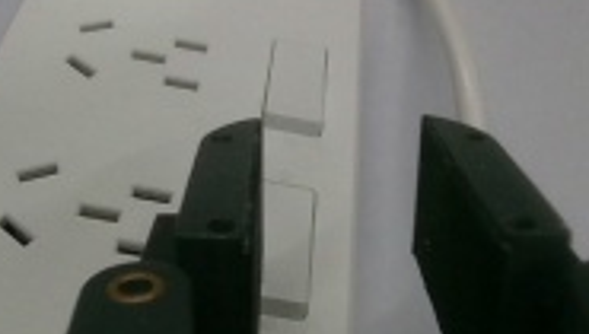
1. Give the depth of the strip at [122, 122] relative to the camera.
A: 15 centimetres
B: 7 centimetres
A
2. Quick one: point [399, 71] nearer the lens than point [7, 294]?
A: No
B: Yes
A
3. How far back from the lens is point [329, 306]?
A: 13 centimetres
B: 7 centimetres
A
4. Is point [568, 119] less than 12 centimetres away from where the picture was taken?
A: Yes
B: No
B
